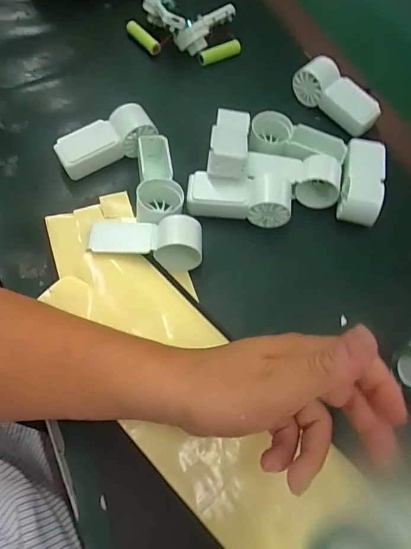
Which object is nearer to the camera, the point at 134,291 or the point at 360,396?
the point at 360,396

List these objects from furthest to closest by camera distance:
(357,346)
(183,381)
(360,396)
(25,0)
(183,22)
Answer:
(25,0), (183,22), (360,396), (183,381), (357,346)

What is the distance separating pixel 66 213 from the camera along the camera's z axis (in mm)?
394

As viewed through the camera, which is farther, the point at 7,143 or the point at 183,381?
the point at 7,143

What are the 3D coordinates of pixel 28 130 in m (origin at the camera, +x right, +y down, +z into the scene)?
(-0.175, -0.142, 0.431)

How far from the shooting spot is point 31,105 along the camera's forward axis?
0.440m

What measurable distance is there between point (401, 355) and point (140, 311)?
0.205m

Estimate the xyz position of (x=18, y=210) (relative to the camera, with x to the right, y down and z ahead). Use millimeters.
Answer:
(-172, -58, 400)

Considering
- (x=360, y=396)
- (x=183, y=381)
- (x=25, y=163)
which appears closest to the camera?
(x=183, y=381)

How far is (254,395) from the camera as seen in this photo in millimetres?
219

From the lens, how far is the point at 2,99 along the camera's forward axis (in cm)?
45.2

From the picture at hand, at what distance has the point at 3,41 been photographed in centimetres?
50.5

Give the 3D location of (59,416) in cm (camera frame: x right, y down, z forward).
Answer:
(-9.6, 9.3, 28.6)

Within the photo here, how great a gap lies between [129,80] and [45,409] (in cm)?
38.9

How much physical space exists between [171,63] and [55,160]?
0.193 m

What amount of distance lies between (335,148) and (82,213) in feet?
0.809

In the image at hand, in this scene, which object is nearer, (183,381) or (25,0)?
(183,381)

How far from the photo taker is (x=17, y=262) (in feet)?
1.233

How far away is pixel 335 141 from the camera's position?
0.417 meters

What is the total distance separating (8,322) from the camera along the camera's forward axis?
0.281 m

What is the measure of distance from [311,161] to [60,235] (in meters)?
0.238

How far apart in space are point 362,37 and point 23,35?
2.934 feet

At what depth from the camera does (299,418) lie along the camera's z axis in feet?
0.894
